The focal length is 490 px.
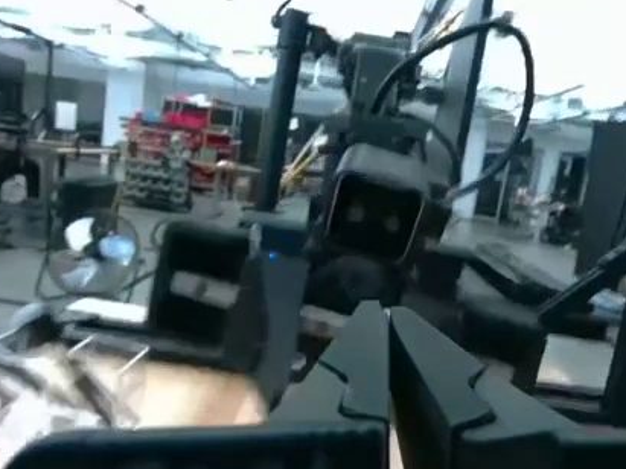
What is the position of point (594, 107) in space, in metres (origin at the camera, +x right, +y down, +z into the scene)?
(2.514, -1.136, 4.226)

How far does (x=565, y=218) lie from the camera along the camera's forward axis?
4.294 metres

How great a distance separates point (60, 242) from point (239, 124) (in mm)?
2021

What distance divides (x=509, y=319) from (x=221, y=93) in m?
4.754

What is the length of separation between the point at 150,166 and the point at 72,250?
172.3cm

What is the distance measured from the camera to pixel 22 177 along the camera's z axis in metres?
3.910

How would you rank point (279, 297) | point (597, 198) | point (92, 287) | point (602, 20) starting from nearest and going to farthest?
point (279, 297), point (92, 287), point (597, 198), point (602, 20)

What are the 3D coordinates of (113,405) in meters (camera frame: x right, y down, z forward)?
(-0.172, 0.149, 0.436)

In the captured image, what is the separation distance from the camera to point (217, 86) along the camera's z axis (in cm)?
466.3

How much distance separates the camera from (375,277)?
0.243 metres

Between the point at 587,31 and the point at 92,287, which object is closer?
the point at 92,287

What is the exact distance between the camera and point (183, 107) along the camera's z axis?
15.423 feet

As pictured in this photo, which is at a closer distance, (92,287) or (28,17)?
(92,287)

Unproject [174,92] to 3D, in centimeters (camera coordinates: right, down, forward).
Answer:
(-127.7, -132.0, 467.9)

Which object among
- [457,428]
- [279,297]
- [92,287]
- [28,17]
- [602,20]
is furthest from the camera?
[28,17]

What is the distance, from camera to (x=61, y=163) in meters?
4.141

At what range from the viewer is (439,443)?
0.216ft

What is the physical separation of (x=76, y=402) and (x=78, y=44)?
4947 millimetres

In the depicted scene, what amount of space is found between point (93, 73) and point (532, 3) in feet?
12.636

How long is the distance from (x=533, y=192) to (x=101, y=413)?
453.4cm

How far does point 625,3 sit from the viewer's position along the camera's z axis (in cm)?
395.7

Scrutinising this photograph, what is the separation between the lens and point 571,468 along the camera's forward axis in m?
0.036
